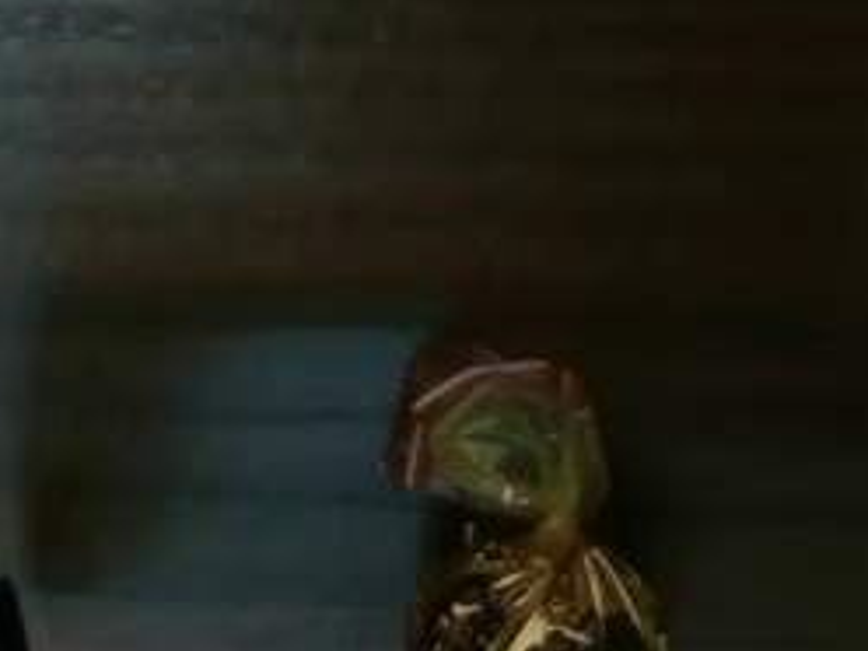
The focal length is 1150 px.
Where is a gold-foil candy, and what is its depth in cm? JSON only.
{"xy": [530, 649], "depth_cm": 9.3}
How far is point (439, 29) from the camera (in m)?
0.09
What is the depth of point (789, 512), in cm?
10.3
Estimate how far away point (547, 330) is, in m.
0.10
